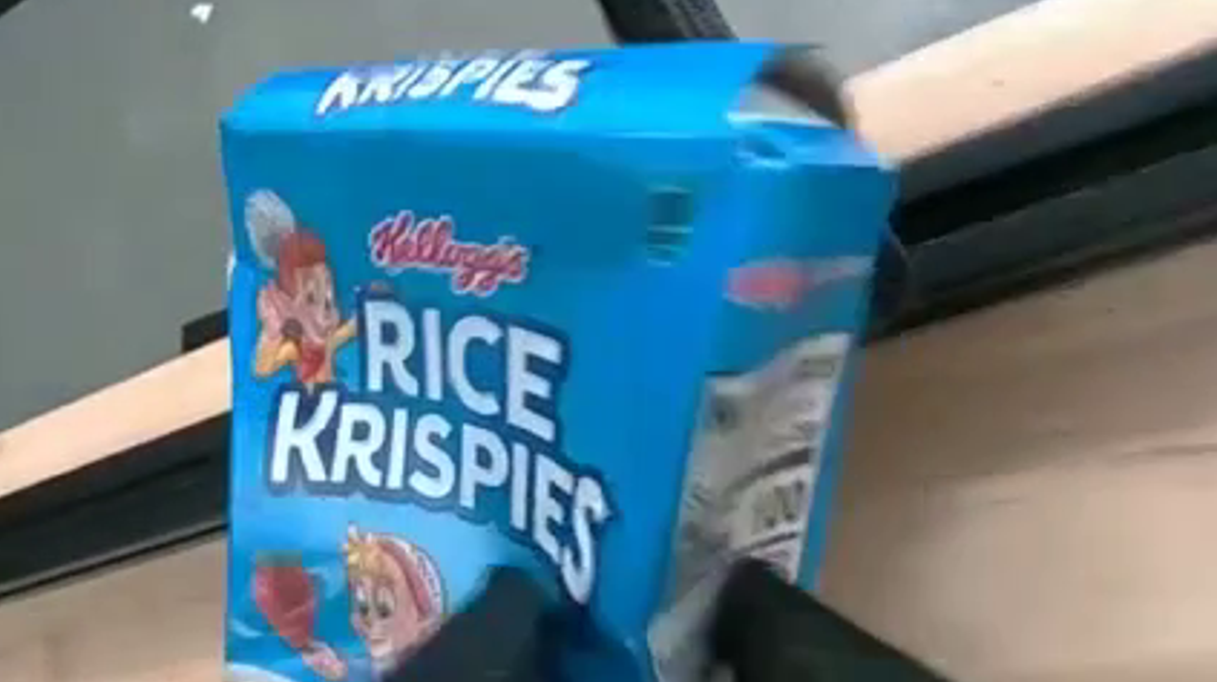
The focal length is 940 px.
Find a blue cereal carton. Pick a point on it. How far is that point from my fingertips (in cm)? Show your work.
Where the fingertips would meet: at (641, 603), depth ≈ 10.9 cm
Blue cereal carton: at (553, 234), depth ≈ 9.3 cm
Ahead = object depth − fingertip depth = 9.3 − 10.9 = -1.6 cm
Right of the fingertips ≈ -1.0 cm
Down from the fingertips ≈ -3.9 cm
Total distance = √(ahead² + right² + down²) = √((-1.6)² + (-1.0)² + (-3.9)²) = 4.3 cm
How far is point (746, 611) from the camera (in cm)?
9.4
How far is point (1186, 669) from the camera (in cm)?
12.9
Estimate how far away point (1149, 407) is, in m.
0.14
